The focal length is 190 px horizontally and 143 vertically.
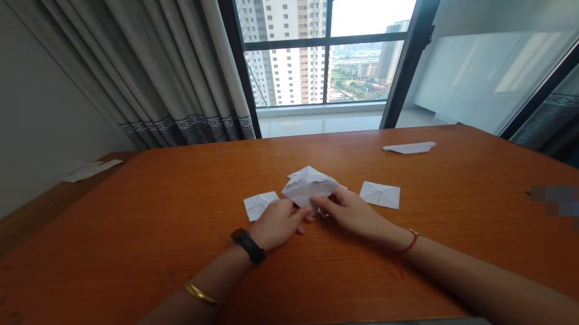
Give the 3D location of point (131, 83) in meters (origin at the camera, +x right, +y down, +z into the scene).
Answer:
(-0.717, -0.474, 0.813)

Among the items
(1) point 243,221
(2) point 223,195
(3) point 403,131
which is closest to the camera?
(1) point 243,221

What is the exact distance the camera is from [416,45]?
3.011ft

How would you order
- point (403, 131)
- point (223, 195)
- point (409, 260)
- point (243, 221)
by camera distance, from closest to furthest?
1. point (409, 260)
2. point (243, 221)
3. point (223, 195)
4. point (403, 131)

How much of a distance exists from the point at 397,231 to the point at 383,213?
0.118 meters

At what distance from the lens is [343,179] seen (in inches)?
18.72

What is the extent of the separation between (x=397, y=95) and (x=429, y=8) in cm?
52.1

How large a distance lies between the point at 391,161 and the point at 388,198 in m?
0.174

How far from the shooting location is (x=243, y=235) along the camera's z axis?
0.908ft

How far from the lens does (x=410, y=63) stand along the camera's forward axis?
99.4cm

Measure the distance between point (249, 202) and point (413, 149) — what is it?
49.5 centimetres

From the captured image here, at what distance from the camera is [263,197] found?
0.440m

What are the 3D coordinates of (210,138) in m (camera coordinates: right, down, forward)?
(-0.501, -0.198, 1.194)

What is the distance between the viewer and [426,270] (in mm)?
263

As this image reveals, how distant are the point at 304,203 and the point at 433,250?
184mm

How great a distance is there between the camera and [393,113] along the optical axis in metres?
1.263

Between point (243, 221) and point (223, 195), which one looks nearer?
point (243, 221)

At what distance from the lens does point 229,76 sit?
79.6 cm

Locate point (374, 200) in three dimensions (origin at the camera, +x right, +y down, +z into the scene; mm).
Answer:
(171, 99, 404)

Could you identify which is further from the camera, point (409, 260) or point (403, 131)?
point (403, 131)

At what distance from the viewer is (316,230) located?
36.4 centimetres

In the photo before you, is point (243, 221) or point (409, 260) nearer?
point (409, 260)

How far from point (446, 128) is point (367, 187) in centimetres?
51.5
